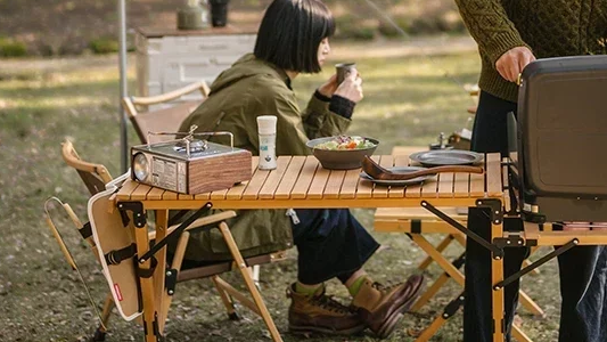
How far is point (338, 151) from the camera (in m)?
3.400
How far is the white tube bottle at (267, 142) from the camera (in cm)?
345.7
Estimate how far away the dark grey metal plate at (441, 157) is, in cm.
337.5
